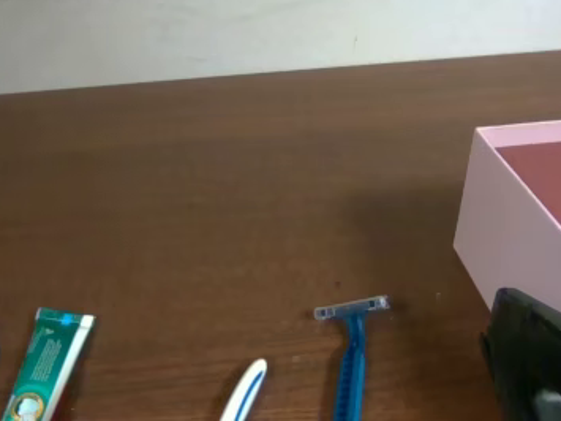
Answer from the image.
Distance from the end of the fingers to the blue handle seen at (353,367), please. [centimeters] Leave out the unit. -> 19.9
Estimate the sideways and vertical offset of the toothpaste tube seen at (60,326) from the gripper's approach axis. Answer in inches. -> left: 4.2; down: 6.3
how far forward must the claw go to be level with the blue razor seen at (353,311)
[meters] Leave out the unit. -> 0.149
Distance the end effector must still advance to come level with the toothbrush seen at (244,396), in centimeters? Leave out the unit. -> 10.1
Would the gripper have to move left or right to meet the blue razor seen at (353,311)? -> right
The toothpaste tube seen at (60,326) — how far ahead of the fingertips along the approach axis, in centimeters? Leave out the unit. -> 14.9
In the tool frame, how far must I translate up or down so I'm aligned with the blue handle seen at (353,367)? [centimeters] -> down: 15.2
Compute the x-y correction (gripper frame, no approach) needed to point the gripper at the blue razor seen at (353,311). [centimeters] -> right: 6.3; down: 14.6
